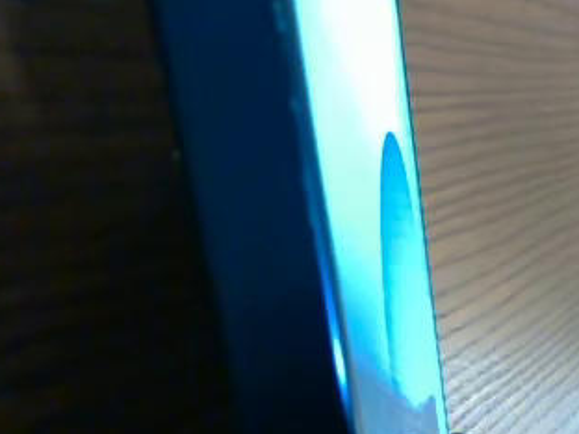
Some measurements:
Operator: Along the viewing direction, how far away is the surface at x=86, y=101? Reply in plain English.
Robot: Close to 7.2cm.
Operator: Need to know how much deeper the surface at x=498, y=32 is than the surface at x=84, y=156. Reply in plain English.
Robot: I'd say 6.5cm.
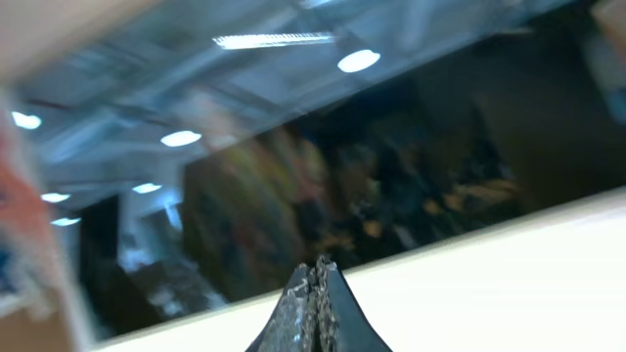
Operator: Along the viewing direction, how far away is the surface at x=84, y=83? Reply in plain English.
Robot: Close to 113.0cm.
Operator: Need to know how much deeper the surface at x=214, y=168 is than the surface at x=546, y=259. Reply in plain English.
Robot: I'd say 34.0cm.
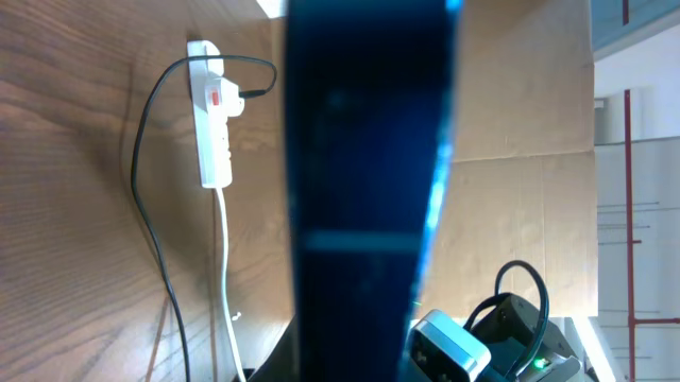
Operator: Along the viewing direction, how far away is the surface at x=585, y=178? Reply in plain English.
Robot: Close to 80.6cm.
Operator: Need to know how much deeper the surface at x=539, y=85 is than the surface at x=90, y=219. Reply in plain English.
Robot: I'd say 50.5cm.
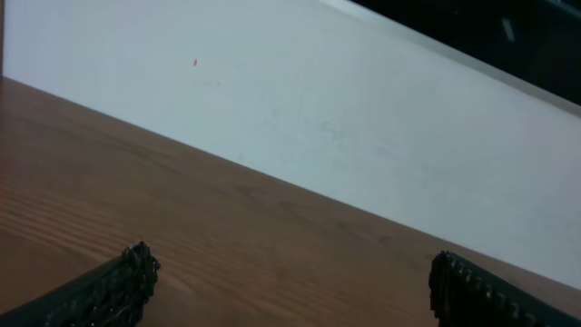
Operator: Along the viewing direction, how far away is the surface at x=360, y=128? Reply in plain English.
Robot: Close to 60.5cm.
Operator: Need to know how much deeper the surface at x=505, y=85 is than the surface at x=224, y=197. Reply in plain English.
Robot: I'd say 8.2cm.
